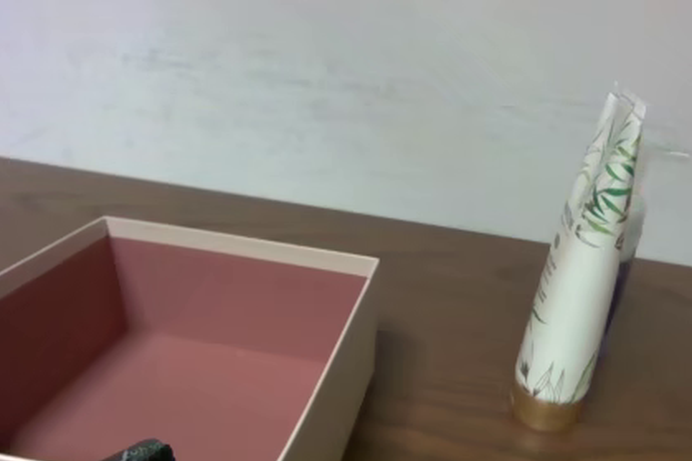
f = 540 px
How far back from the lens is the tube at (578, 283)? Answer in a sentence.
In camera coordinates, the tube at (578, 283) has a depth of 29.0 centimeters.
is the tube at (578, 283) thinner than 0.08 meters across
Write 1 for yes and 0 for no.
1
